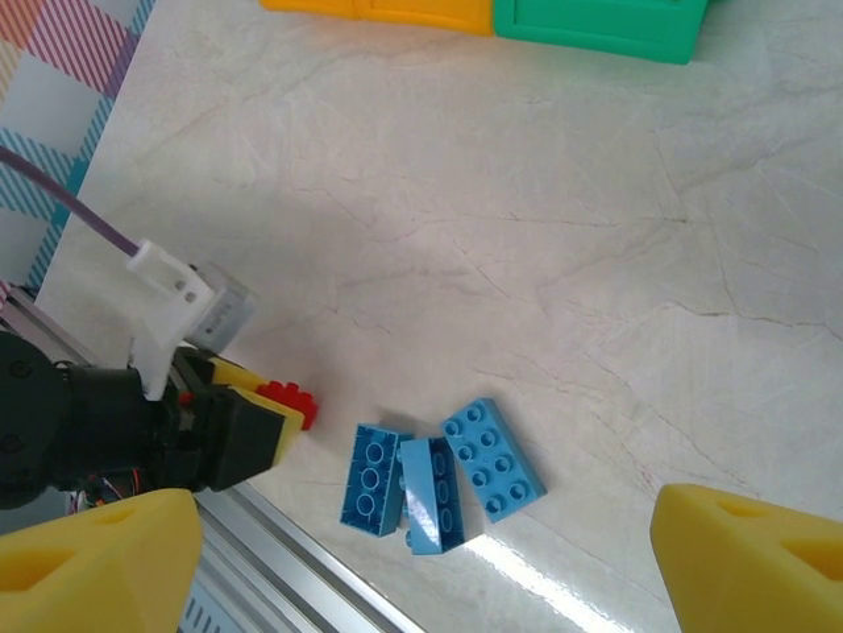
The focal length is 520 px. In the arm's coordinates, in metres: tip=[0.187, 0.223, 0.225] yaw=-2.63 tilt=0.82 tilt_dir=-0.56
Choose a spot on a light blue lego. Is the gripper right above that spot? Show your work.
Light blue lego: pixel (431, 487)
Going straight down, the gripper lands at: (604, 466)
Gap right in the picture ≈ -0.090 m
Gap up in the picture ≈ -0.011 m
Picture right, in the arm's axes = (cos(yaw), sin(yaw)) = (cos(-2.63), sin(-2.63)) = (-0.872, -0.490)
Picture up, in the arm's axes = (-sin(yaw), cos(yaw)) = (0.490, -0.872)
Move = gap right · picture right + gap up · picture up = -0.090 · (-0.872, -0.490) + (-0.011) · (0.490, -0.872) = (0.073, 0.054) m
Goal = tip + move = (0.187, 0.223) + (0.073, 0.054) = (0.260, 0.277) m
Distance to move = √(0.073² + 0.054²) = 0.091 m
Lined up (within 0.02 m)? 0.091 ≥ 0.02, so no
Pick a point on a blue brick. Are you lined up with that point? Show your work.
Blue brick: pixel (502, 475)
Going straight down, the gripper lands at: (604, 466)
Gap right in the picture ≈ -0.052 m
Gap up in the picture ≈ -0.004 m
Picture right, in the arm's axes = (cos(yaw), sin(yaw)) = (cos(-2.63), sin(-2.63)) = (-0.872, -0.490)
Picture up, in the arm's axes = (-sin(yaw), cos(yaw)) = (0.490, -0.872)
Move = gap right · picture right + gap up · picture up = -0.052 · (-0.872, -0.490) + (-0.004) · (0.490, -0.872) = (0.043, 0.029) m
Goal = tip + move = (0.187, 0.223) + (0.043, 0.029) = (0.230, 0.252) m
Distance to move = √(0.043² + 0.029²) = 0.052 m
Lined up (within 0.02 m)? 0.052 ≥ 0.02, so no
